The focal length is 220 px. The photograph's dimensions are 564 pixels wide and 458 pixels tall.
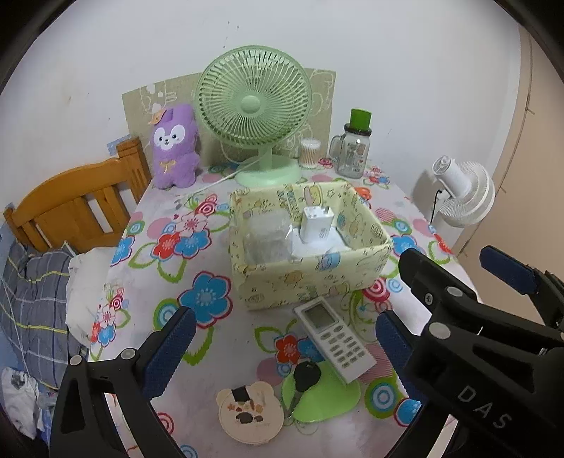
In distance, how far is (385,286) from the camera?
1.047 feet

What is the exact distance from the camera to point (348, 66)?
16.99 inches

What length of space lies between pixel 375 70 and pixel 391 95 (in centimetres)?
10.1

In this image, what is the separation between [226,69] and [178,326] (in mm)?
380

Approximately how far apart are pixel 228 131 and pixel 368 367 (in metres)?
0.440

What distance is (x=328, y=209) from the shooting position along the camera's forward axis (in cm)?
33.3

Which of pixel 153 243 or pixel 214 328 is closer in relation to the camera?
pixel 214 328

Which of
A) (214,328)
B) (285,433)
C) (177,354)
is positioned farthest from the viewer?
(214,328)

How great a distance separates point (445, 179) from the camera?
588 mm

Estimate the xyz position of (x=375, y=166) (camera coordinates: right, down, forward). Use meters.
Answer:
(0.294, -0.260, 0.624)

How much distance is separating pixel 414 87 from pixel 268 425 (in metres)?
0.909

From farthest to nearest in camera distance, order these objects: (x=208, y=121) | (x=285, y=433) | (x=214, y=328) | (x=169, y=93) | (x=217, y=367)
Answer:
(x=169, y=93) → (x=208, y=121) → (x=214, y=328) → (x=217, y=367) → (x=285, y=433)

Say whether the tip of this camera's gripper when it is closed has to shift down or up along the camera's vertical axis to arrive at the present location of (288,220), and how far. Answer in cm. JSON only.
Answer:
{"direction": "up", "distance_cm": 7.0}

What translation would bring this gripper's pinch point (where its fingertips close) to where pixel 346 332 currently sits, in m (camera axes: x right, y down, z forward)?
(0.076, 0.072, 0.114)

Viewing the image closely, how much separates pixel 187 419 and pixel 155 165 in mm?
550

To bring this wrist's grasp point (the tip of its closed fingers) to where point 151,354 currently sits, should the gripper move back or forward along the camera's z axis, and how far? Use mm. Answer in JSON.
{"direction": "back", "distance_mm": 65}

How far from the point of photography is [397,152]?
669mm

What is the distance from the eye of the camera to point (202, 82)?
0.935 ft

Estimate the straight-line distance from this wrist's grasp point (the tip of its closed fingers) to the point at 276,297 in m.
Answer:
0.139

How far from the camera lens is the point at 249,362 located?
0.240 metres

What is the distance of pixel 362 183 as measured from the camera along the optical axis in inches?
21.13

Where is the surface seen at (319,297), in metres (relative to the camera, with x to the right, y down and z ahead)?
(0.047, 0.069, 0.289)

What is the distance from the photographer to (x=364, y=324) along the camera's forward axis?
0.277 meters

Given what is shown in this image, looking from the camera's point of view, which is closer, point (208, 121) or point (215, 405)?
point (215, 405)

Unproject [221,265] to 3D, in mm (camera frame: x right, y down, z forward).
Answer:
(-103, 31, 344)

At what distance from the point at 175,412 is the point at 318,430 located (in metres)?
0.173

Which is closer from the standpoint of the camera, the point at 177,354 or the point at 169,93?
the point at 177,354
